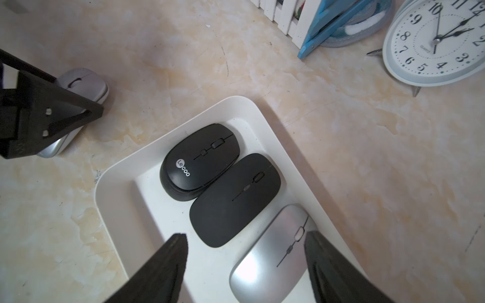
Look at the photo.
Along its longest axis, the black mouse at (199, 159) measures 97 mm.
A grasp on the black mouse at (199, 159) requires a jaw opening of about 56 mm.
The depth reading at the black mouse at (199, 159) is 187 mm.
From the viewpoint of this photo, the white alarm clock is 203 mm away.
